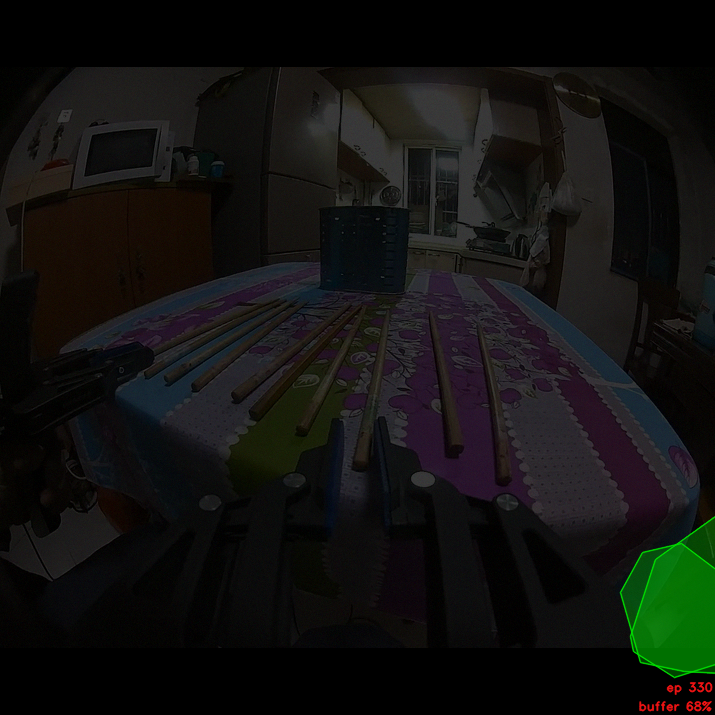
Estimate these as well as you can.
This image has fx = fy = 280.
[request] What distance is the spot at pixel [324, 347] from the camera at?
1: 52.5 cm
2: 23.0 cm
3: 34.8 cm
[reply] 2
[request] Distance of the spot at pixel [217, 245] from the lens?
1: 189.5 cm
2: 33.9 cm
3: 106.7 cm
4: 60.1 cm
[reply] 3
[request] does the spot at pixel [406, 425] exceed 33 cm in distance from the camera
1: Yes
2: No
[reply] 2
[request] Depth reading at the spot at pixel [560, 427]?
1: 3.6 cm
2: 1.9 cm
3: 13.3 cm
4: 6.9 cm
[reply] 3
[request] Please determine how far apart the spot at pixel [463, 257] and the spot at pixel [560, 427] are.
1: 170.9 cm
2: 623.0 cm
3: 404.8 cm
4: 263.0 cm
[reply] 1
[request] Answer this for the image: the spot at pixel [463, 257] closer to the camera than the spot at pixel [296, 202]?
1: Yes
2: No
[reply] 2
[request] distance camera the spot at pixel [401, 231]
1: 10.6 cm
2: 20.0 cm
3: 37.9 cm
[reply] 3
